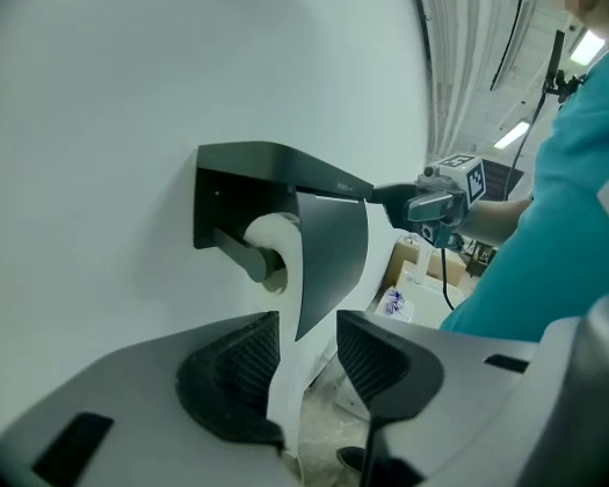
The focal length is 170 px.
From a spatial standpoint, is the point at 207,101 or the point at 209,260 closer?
the point at 207,101

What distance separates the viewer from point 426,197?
0.668ft

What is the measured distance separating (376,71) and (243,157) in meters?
0.507

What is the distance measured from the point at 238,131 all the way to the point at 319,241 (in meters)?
0.132

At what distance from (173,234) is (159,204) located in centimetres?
3.0

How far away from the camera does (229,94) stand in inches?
4.71

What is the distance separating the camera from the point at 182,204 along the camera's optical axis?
0.132 m

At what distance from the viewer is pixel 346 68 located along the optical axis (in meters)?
0.227

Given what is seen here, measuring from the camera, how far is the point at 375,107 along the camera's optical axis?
37.5 cm

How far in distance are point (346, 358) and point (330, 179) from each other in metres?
0.124

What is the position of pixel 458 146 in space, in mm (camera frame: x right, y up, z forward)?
(3131, 1901, 2517)

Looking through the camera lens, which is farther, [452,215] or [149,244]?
[452,215]

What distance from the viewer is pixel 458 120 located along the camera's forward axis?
1.582 meters

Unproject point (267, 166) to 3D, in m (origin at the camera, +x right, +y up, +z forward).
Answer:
(-0.020, 0.040, 0.085)

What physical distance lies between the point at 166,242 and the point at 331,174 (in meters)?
0.152

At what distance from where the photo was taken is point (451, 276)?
1.729 meters

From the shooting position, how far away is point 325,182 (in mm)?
129

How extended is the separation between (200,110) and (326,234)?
0.479ft

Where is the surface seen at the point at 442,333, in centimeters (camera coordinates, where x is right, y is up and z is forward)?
(5.3, -3.7, 5.5)

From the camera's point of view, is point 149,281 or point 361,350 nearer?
point 361,350

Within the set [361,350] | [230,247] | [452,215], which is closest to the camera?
[361,350]

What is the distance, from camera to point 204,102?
108 mm

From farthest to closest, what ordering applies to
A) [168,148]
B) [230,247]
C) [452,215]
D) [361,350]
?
[452,215] > [230,247] > [168,148] > [361,350]
